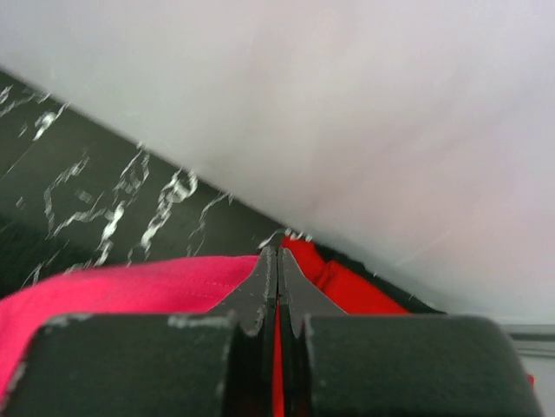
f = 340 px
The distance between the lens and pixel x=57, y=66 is 10.9 inches.
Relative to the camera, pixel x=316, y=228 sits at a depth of 14.6 inches.
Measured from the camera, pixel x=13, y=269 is 10.6 inches away.
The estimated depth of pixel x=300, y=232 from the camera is 15.3 inches.
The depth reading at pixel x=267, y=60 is 7.7 inches.
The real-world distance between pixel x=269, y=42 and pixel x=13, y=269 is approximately 10.4 inches.
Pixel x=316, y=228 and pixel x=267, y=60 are 8.2 inches apart.
